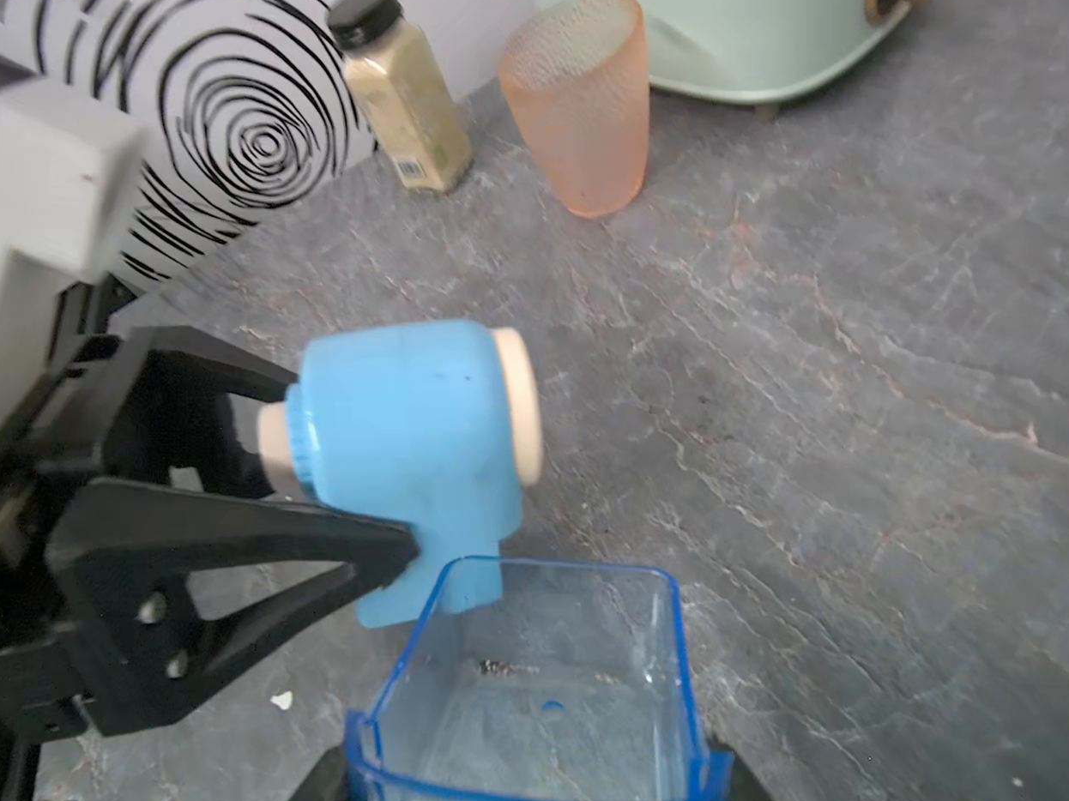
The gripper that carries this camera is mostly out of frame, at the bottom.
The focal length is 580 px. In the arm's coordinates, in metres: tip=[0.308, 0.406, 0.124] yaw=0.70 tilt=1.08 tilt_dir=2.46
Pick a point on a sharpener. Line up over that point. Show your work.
Sharpener: at (418, 442)
Spot straight below the gripper: (532, 774)
Error right in the picture ~ -0.037 m
Error up in the picture ~ 0.076 m
Picture right, in the arm's axes = (cos(yaw), sin(yaw)) = (cos(0.70), sin(0.70)) = (0.765, 0.644)
Picture up, in the arm's axes = (-sin(yaw), cos(yaw)) = (-0.644, 0.765)
Move = error right * picture right + error up * picture up = -0.037 * (0.765, 0.644) + 0.076 * (-0.644, 0.765) = (-0.077, 0.034) m
Goal = tip + move = (0.308, 0.406) + (-0.077, 0.034) = (0.231, 0.440) m
Distance to move = sqrt((-0.077)**2 + 0.034**2) = 0.084 m
Lined up to begin with (within 0.02 m)? 0.084 >= 0.02, so no
